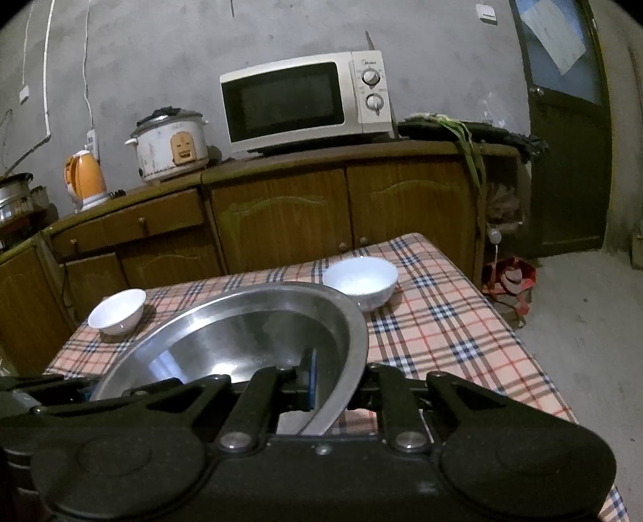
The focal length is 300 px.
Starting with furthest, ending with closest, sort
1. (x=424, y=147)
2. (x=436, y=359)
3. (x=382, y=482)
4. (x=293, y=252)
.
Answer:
(x=293, y=252)
(x=424, y=147)
(x=436, y=359)
(x=382, y=482)

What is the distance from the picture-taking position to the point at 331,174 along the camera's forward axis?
74.8 cm

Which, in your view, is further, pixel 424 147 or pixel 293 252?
pixel 293 252

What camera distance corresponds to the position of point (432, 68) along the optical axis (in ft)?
3.240

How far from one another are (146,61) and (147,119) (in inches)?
20.45

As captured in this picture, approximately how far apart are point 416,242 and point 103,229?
0.966 m

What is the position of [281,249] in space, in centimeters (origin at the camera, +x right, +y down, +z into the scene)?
(-11.7, -9.0, 84.0)

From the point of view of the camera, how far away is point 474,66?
96.1cm

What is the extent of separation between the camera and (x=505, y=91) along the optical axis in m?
0.998

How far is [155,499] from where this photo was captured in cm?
3.5

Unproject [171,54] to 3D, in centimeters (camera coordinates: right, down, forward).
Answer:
(-68.6, -102.7, 93.4)

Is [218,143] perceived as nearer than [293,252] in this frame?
No

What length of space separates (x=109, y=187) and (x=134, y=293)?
103.5 centimetres

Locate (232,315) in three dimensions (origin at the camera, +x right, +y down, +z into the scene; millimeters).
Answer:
(-61, 24, 198)

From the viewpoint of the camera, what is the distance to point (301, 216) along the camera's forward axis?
0.799 meters

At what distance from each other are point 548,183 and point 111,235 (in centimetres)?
203.9

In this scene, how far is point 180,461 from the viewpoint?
46 millimetres

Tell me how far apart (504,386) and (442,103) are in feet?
3.958

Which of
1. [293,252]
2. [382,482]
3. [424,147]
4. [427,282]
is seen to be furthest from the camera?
[293,252]

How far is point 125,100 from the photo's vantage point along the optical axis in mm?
1011

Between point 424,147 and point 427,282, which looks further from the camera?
point 424,147

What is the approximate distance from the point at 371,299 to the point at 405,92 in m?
1.043

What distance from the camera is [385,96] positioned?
705mm
